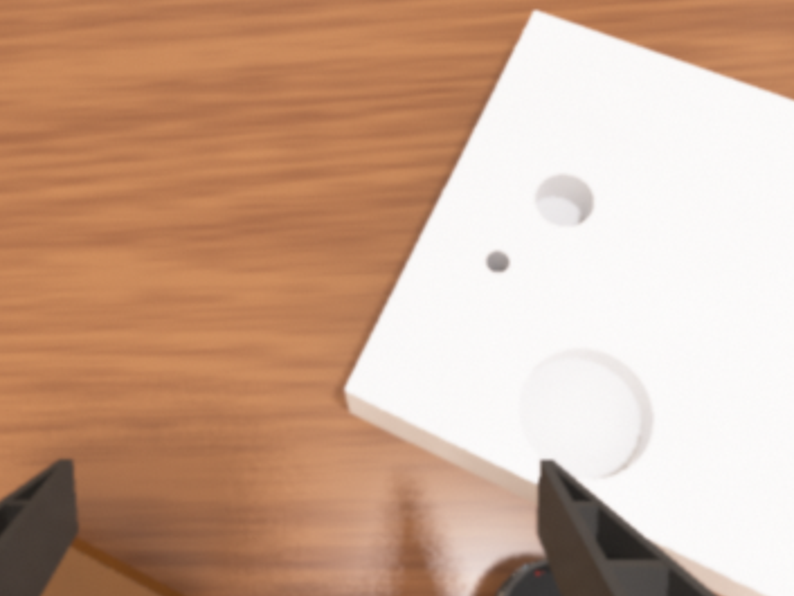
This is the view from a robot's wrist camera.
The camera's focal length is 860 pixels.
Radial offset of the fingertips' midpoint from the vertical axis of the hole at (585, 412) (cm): 10.1
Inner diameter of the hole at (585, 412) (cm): 5.0
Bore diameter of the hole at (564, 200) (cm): 2.5
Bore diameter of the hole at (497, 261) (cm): 1.0
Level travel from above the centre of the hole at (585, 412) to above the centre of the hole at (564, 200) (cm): 8.7
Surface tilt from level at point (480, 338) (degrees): 0
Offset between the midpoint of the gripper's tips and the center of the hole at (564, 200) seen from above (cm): 15.9
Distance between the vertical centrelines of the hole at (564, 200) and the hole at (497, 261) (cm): 3.9
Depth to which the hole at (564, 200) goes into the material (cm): 2.3
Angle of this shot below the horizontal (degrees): 72
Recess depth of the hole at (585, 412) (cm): 1.7
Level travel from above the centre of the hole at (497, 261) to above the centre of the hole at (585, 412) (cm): 6.7
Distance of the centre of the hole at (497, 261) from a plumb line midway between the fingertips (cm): 12.2
